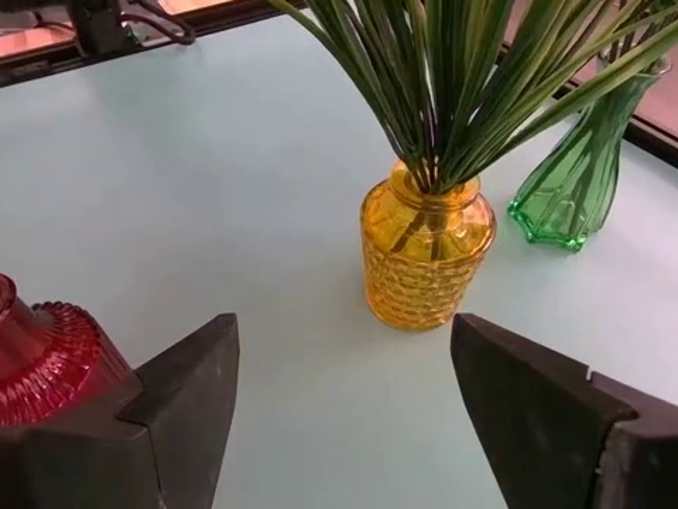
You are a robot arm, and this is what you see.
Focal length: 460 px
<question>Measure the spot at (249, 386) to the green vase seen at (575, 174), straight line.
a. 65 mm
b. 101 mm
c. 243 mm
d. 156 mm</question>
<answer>c</answer>
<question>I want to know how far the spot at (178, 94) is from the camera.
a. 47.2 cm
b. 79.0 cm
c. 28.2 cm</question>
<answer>a</answer>
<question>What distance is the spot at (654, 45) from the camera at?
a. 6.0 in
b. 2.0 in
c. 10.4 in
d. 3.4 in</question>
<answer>a</answer>
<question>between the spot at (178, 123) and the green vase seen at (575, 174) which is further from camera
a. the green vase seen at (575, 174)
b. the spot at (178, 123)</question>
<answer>b</answer>
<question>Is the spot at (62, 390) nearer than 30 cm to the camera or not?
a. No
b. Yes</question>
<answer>b</answer>
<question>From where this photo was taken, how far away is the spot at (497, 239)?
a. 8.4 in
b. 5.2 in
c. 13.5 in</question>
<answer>c</answer>
